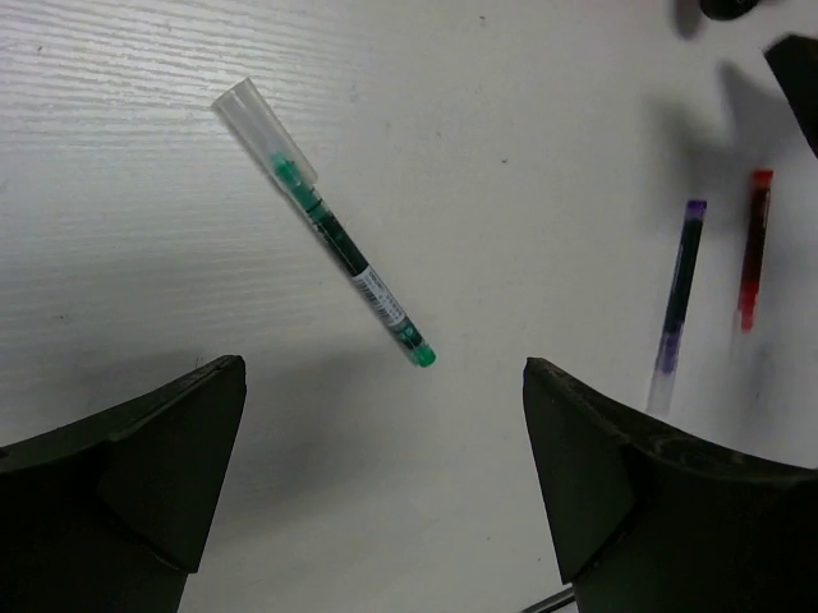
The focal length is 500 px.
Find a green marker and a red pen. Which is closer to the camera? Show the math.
Green marker: pixel (243, 107), depth ~ 18.1 cm
Red pen: pixel (762, 178), depth ~ 33.4 cm
Compare the depths: 18.1 < 33.4
Answer: green marker
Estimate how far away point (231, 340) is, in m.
0.198
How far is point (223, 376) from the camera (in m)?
0.132
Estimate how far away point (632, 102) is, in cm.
26.8
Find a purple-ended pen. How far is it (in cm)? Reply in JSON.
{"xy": [660, 395], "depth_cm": 33.8}
